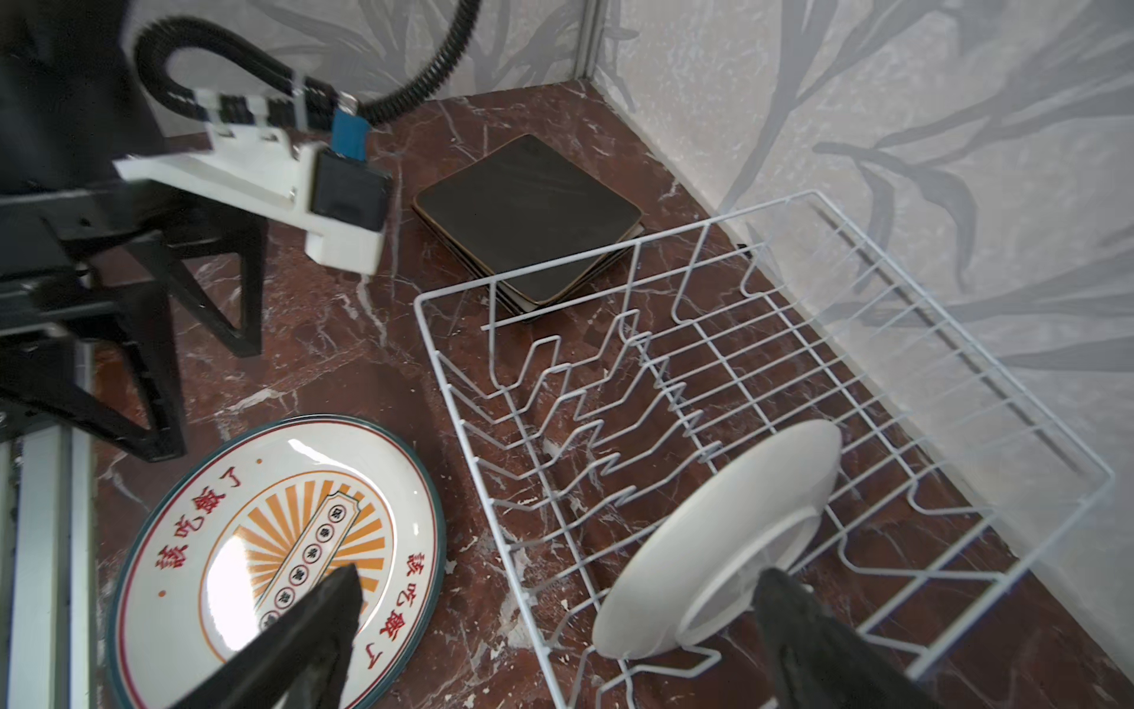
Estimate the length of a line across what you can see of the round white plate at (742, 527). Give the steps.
Actual size: about 17.6 cm
Edges: (612, 658), (838, 431)
Size in pixels = sqrt((838 - 612)^2 + (658 - 431)^2) = 320 px
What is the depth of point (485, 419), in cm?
37.9
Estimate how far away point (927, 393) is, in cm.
44.8
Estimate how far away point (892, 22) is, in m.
0.383
